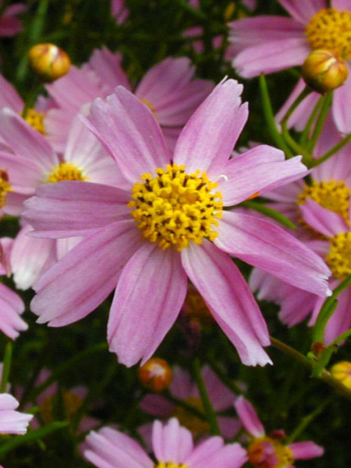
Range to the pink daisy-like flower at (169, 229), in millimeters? About 116 millimeters from the camera.
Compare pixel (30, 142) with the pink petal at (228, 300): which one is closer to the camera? the pink petal at (228, 300)
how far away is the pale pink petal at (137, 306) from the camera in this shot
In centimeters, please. Around 11.2 centimeters.
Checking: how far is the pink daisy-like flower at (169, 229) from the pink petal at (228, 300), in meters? It comes to 0.010 meters.
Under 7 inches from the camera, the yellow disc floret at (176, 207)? yes
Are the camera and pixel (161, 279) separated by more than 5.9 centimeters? yes
